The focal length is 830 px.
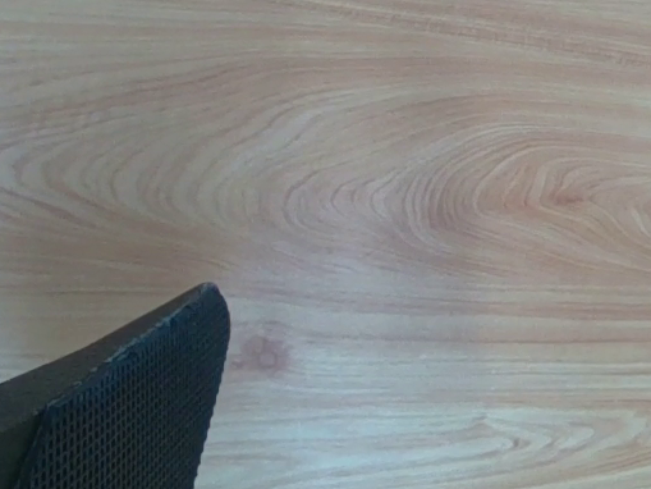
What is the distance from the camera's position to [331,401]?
28.0 cm

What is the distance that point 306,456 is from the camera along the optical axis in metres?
0.28

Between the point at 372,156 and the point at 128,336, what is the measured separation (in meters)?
0.17

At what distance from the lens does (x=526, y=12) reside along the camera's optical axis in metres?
0.30

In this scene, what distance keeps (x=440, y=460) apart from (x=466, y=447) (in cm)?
1.1

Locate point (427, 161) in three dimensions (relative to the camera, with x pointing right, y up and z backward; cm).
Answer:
(3.7, 2.9, -29.1)

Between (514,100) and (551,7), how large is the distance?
0.137 feet

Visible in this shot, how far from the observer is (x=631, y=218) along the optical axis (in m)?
0.32

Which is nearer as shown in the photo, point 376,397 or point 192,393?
point 192,393

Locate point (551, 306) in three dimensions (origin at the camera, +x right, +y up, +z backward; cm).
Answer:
(8.6, -2.4, -30.8)

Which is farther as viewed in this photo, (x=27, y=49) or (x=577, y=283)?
(x=577, y=283)

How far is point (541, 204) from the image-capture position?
306mm

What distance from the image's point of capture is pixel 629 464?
1.047ft

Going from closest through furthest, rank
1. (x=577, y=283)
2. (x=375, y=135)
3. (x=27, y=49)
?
(x=27, y=49) → (x=375, y=135) → (x=577, y=283)

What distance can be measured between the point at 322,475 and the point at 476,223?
101mm

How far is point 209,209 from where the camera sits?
0.27 metres

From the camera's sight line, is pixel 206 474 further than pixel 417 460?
No

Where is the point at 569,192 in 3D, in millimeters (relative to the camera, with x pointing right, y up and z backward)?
(95, 20, -310)

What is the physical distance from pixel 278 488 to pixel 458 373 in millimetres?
72

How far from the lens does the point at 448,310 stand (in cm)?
29.4

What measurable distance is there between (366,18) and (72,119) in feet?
0.33

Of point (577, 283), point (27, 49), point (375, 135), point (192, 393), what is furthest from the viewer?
point (577, 283)

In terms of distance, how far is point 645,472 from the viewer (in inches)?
12.66
